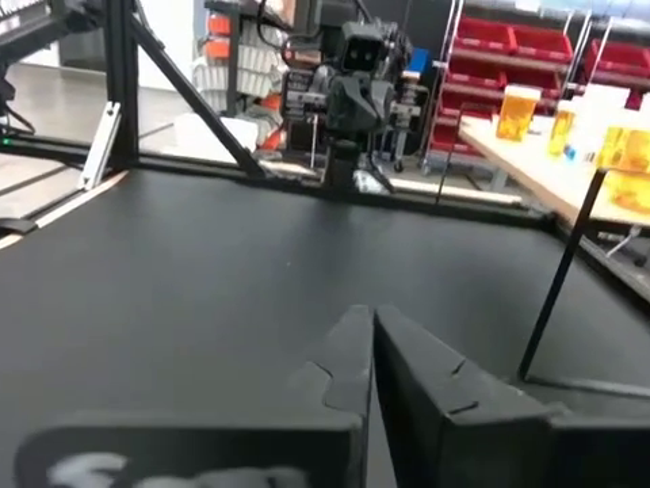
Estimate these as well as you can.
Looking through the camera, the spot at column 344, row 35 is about 20.2in away.
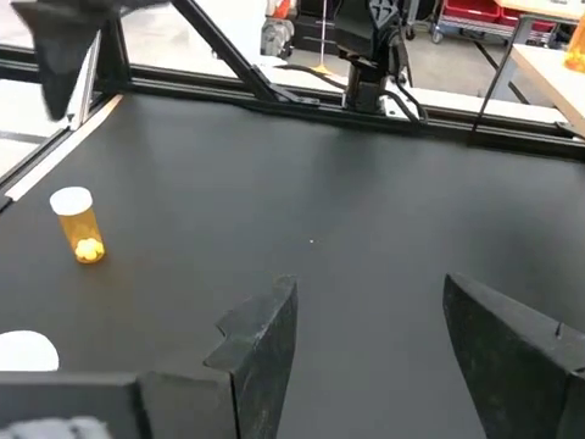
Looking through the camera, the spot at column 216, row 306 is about 12.7in away.
